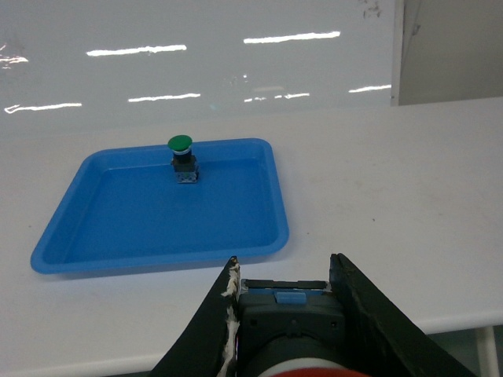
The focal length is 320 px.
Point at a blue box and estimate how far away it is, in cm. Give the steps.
Position in the image: (160, 247)
Edge pixels: (52, 216), (281, 193)
Apparent size = √((281 - 52)² + (216 - 193)²) = 230 px
Real size ≈ 33.2 cm
Depth = focal length · real size / apparent size = 320 · 33.2 / 230 = 46.2 cm
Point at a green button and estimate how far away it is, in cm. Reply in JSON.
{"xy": [181, 154], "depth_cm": 49.6}
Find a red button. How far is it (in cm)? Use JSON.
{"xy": [292, 319], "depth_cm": 8.1}
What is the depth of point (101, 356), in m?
0.341
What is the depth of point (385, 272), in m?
0.403
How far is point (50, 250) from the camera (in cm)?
42.0
